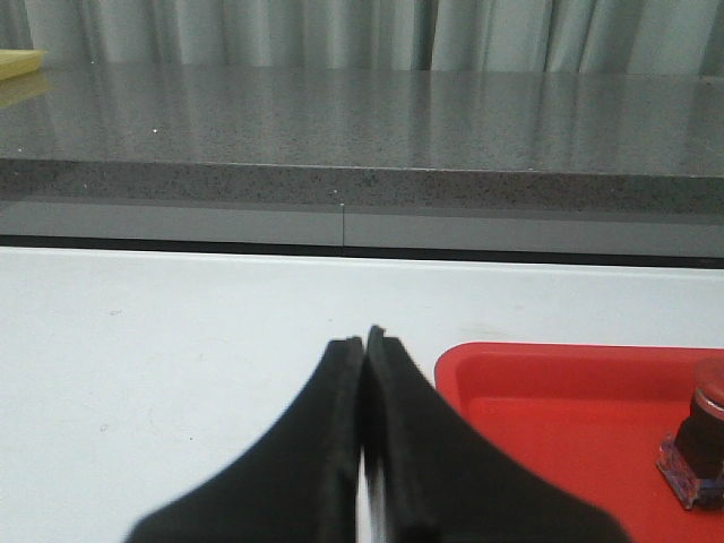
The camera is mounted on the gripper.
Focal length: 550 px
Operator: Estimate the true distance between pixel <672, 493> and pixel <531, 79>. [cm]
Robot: 83.2 cm.
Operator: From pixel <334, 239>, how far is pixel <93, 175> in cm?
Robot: 24.3 cm.
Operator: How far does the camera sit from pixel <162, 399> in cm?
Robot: 37.7 cm.
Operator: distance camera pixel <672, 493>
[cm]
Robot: 31.1 cm.
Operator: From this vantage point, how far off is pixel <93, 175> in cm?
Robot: 54.6 cm.
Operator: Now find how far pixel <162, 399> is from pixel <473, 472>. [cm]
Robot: 35.0 cm.
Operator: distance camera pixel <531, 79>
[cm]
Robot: 100.6 cm.
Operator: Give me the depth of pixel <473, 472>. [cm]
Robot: 7.0 cm.
